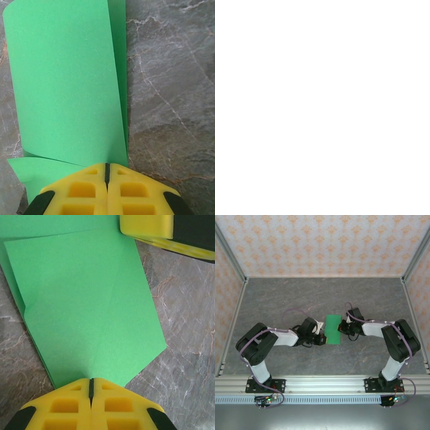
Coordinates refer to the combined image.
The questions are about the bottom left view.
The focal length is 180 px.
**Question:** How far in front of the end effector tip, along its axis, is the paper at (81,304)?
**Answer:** 2 cm.

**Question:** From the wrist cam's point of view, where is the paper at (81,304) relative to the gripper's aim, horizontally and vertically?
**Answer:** Shift it 1 cm left and 4 cm up.

